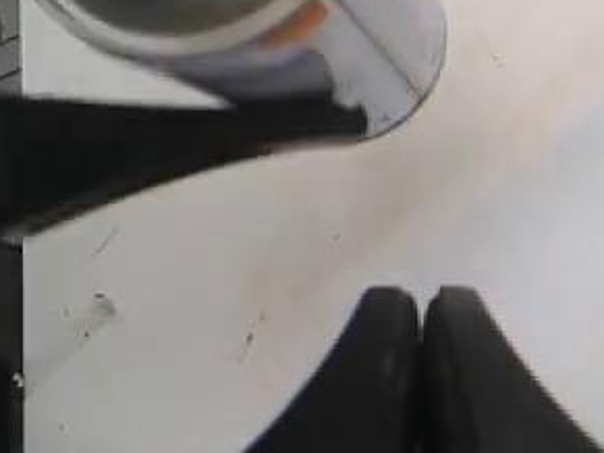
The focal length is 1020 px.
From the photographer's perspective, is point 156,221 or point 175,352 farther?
point 156,221

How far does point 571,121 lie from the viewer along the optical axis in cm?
35.7

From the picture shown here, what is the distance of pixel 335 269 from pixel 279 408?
0.058 metres

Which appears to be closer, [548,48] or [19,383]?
[548,48]

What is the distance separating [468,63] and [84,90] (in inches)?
13.28

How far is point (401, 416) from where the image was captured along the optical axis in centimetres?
8.8

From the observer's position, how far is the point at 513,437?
8.3cm

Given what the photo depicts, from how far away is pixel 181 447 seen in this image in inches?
17.37

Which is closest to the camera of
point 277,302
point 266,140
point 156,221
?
point 266,140

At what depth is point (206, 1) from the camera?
0.194m

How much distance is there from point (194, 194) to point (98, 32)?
0.325 meters

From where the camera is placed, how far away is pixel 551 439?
0.082 meters

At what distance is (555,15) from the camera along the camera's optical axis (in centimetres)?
39.1

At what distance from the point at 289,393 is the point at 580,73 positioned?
0.545 feet

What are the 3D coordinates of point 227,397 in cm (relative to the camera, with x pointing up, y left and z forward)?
(-6.9, 3.0, 43.4)

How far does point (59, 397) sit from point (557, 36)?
30.0 cm

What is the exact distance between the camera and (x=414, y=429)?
0.097 m

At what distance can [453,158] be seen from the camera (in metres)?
0.399

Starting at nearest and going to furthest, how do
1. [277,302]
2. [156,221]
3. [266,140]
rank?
[266,140], [277,302], [156,221]

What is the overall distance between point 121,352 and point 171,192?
87 mm

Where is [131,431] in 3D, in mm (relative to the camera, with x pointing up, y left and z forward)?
(-89, 73, 471)

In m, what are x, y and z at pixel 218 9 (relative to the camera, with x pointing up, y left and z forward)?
(0.041, 0.016, 0.194)

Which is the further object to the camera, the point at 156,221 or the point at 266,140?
the point at 156,221
